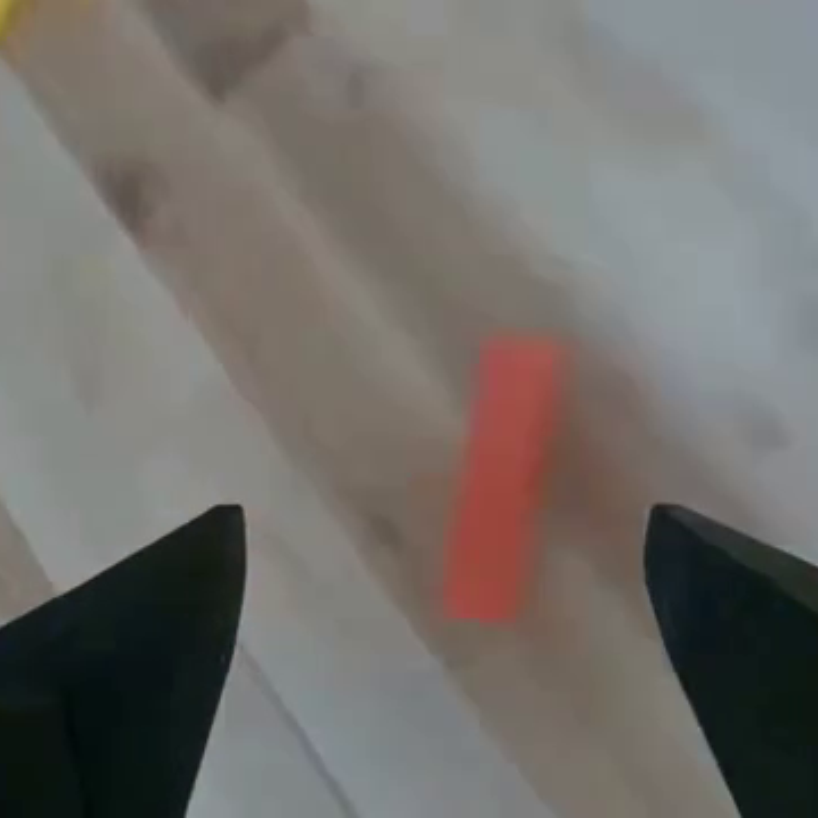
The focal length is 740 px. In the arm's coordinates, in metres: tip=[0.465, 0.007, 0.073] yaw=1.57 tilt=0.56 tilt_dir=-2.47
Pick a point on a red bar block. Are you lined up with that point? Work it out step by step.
Red bar block: at (503, 476)
Spot straight below the gripper: (512, 522)
Gap right in the picture ≈ -0.002 m
Gap up in the picture ≈ 0.009 m
Picture right, in the arm's axes = (cos(yaw), sin(yaw)) = (cos(1.57), sin(1.57)) = (0.001, 1.000)
Picture up, in the arm's axes = (-sin(yaw), cos(yaw)) = (-1.000, 0.001)
Move = gap right × picture right + gap up × picture up = -0.002 × (0.001, 1.000) + 0.009 × (-1.000, 0.001) = (-0.009, -0.002) m
Goal = tip + move = (0.465, 0.007) + (-0.009, -0.002) = (0.456, 0.005) m
Distance to move = √((-0.009)² + (-0.002)²) = 0.009 m
Lined up (within 0.02 m)? 0.009 < 0.02, so yes
